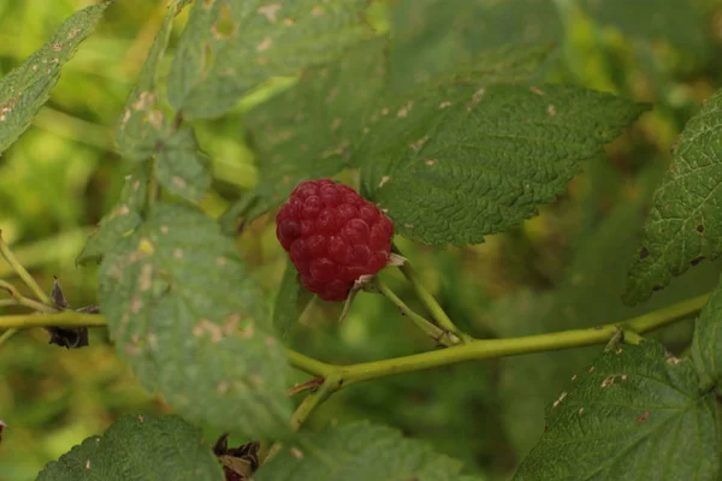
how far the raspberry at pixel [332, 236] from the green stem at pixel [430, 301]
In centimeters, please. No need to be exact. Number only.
2
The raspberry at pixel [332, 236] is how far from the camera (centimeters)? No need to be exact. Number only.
19
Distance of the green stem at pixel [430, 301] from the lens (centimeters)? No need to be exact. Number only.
20
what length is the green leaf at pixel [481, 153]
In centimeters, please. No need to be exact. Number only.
5
